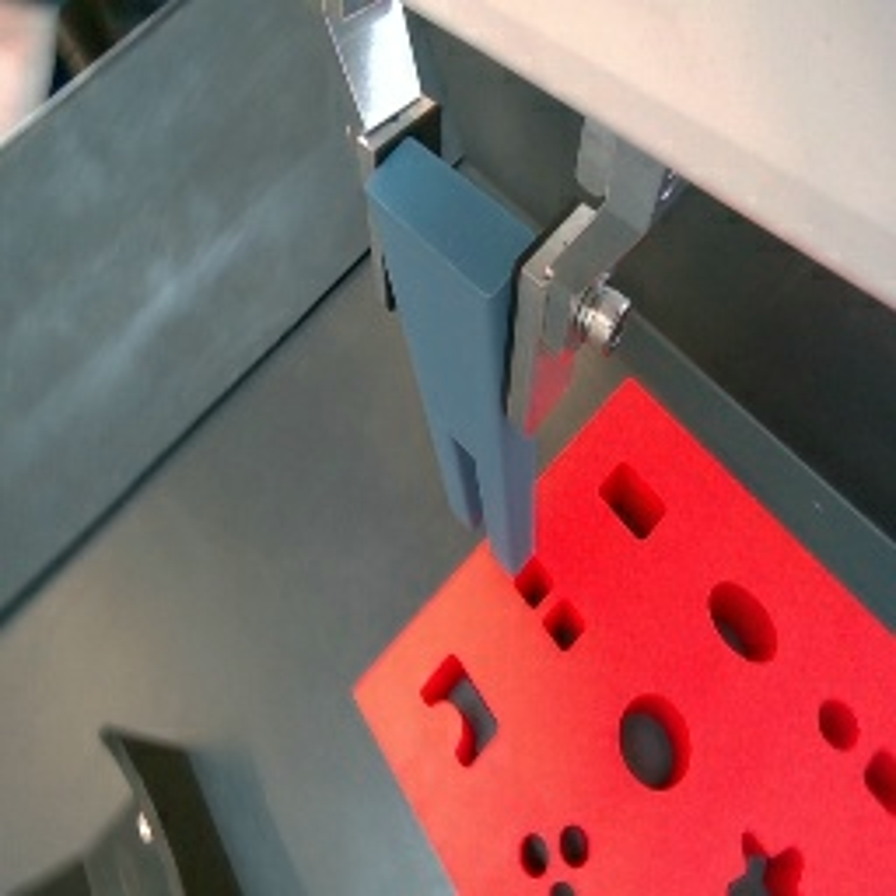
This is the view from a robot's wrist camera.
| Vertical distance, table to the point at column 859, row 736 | 50mm |
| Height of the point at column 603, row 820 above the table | 50mm |
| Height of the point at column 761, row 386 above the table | 24mm |
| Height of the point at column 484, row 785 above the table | 49mm |
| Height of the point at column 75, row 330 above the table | 72mm |
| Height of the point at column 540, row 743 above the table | 49mm |
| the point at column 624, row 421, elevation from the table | 49mm |
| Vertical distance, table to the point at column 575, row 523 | 48mm |
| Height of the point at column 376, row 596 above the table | 0mm |
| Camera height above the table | 361mm |
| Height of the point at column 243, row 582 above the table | 0mm |
